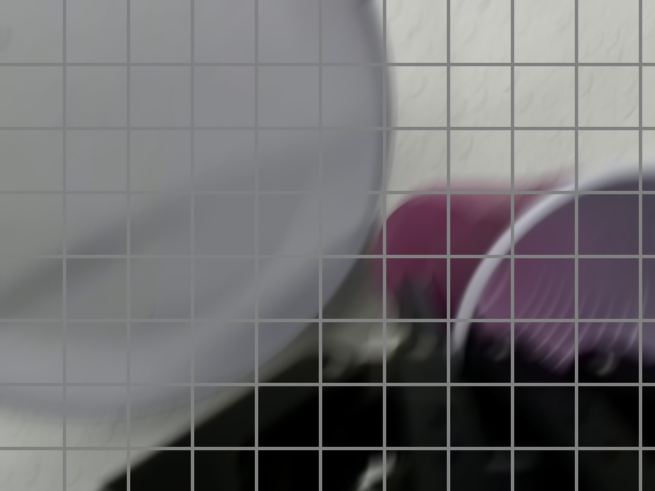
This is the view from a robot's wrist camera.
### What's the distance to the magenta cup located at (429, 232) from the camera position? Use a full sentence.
As far as I can tell, the magenta cup located at (429, 232) is 192 mm from the camera.

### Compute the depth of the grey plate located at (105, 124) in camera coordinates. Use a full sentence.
The scene depth at the grey plate located at (105, 124) is 262 mm.

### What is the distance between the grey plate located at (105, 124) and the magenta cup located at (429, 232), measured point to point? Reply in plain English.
Straight-line distance, the grey plate located at (105, 124) to the magenta cup located at (429, 232): 150 mm.

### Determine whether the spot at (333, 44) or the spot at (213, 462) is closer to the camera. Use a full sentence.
Looking at the spot at (333, 44) and the spot at (213, 462), the camera sits closer to the spot at (213, 462).

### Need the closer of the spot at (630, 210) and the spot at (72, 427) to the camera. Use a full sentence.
Comparing how far the spot at (630, 210) and the spot at (72, 427) are from the camera, the nearer is the spot at (630, 210).

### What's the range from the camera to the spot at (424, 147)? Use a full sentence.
The spot at (424, 147) lies at roughly 290 mm from the camera.

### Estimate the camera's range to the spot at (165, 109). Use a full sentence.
As far as I can tell, the spot at (165, 109) is 265 mm from the camera.

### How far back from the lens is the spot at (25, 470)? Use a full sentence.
Looking through the camera, the spot at (25, 470) is about 304 mm away.

